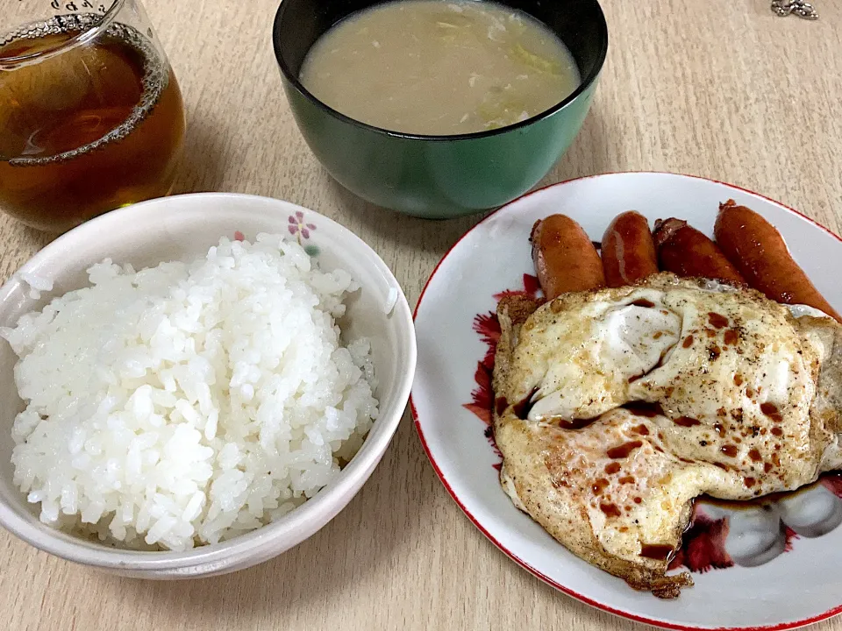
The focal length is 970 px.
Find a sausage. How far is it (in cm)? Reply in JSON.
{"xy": [691, 253], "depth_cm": 33.0}
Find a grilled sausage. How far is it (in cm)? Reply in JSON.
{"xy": [565, 257], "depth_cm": 32.6}
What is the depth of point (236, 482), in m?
0.266
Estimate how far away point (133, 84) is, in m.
0.329
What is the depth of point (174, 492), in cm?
26.3
